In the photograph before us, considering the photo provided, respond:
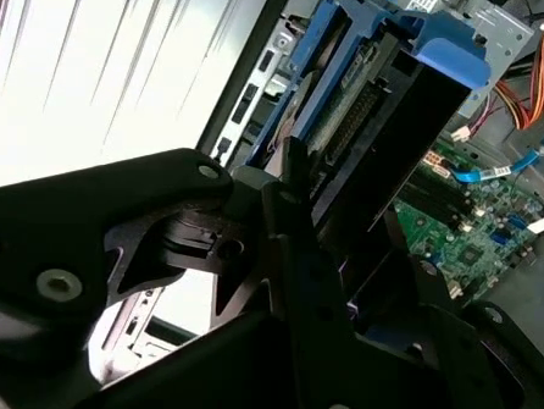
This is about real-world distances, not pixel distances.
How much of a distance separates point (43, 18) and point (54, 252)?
441mm

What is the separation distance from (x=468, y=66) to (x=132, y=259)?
88mm

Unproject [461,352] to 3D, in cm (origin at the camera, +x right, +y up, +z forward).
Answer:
(3.6, -2.8, 9.0)

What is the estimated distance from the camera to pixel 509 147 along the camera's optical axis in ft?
1.479

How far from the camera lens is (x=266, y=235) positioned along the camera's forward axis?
0.335 feet

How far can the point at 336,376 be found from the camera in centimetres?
7.3

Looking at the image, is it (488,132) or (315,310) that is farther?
(488,132)

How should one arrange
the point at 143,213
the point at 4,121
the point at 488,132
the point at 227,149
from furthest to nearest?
the point at 4,121
the point at 488,132
the point at 227,149
the point at 143,213

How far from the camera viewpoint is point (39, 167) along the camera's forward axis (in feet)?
1.684

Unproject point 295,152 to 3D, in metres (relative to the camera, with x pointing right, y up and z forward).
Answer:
(0.007, 0.016, 0.144)

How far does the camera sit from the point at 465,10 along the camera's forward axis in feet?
0.881

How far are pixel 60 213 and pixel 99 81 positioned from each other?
16.59 inches

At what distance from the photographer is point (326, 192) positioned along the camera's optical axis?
131 millimetres

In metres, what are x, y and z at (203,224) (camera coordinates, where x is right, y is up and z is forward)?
(-0.015, -0.004, 0.106)

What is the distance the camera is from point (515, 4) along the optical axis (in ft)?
1.300

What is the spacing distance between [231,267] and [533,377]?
72mm

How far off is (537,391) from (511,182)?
0.417 metres

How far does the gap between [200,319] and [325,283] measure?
319 millimetres

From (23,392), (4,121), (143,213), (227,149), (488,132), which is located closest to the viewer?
(23,392)

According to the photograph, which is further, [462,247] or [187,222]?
[462,247]

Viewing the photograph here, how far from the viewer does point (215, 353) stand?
2.96 inches

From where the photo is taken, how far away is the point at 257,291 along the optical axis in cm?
9.8

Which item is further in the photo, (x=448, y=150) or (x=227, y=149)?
(x=448, y=150)
